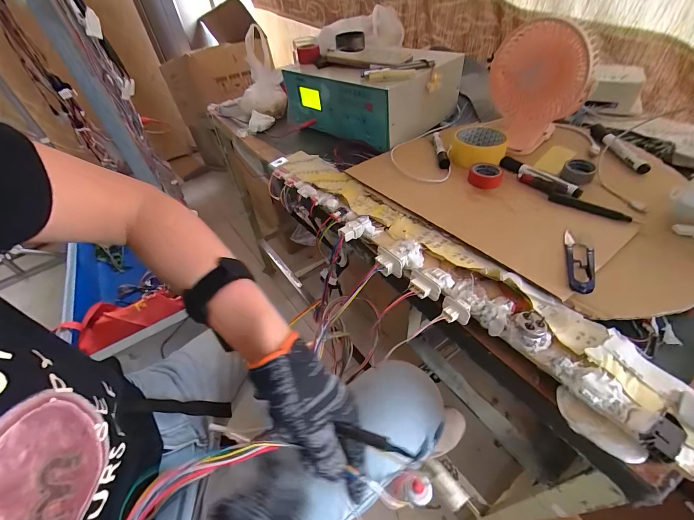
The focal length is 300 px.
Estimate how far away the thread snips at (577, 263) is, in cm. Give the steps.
Endpoints: (568, 230), (574, 291)
Physical span ≈ 7.2 cm
Span in pixels = √((574 − 568)² + (291 − 230)²) = 61 px
Distance from the camera = focal length × physical span ÷ span in pixels = 300 × 7.2 ÷ 61 = 35.4 cm
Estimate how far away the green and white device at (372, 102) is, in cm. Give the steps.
Endpoints: (287, 115), (459, 92)
Physical span ≈ 38.8 cm
Span in pixels = √((459 − 287)² + (115 − 92)²) = 174 px
Distance from the camera = focal length × physical span ÷ span in pixels = 300 × 38.8 ÷ 174 = 66.9 cm
